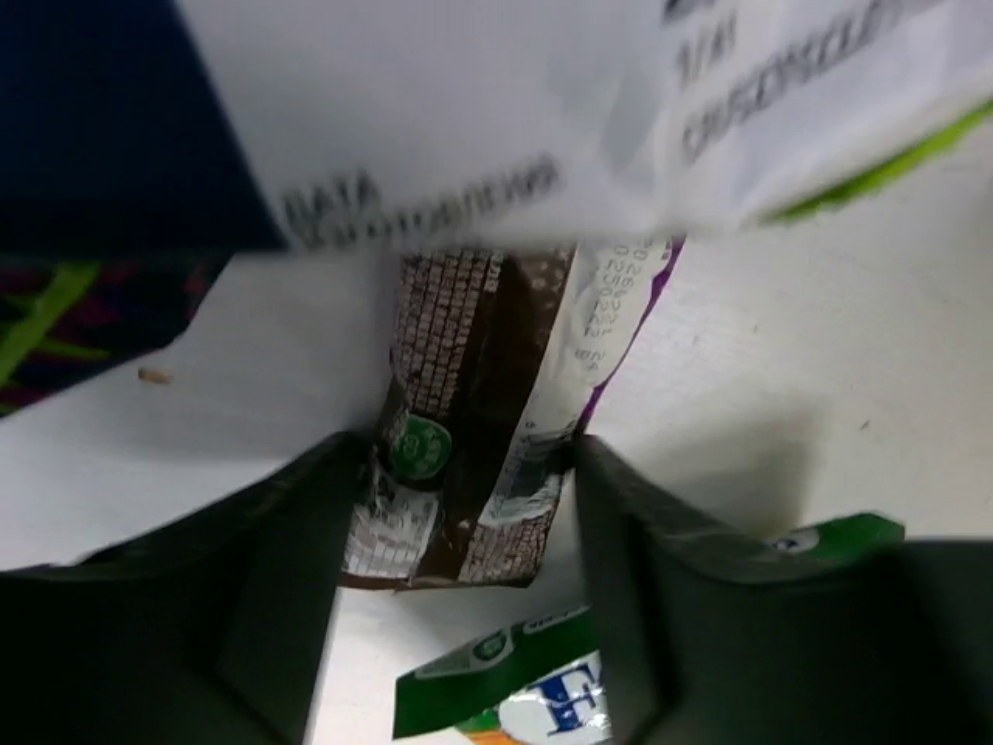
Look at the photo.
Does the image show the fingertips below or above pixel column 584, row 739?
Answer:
In the image, the fingertips are above pixel column 584, row 739.
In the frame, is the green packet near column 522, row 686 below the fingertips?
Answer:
Yes.
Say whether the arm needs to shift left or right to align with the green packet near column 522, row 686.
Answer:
Pretty sure it's right.
